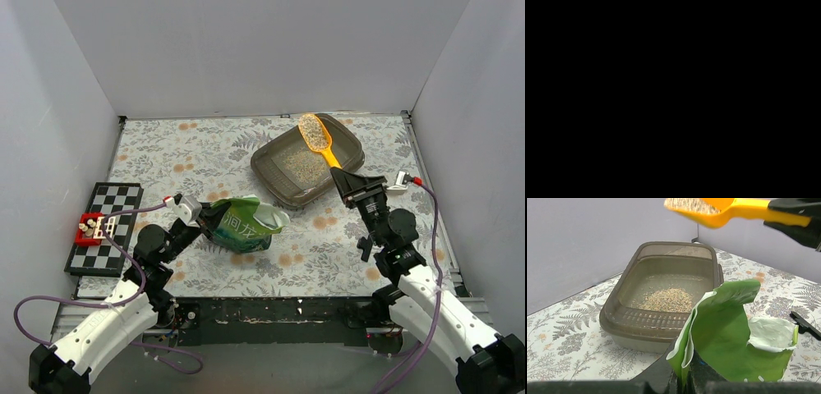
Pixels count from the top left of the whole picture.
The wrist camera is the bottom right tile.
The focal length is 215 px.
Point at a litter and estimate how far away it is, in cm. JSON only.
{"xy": [668, 300], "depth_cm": 58.6}
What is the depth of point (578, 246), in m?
0.614
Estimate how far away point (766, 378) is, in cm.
20.0
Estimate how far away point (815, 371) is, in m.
0.420
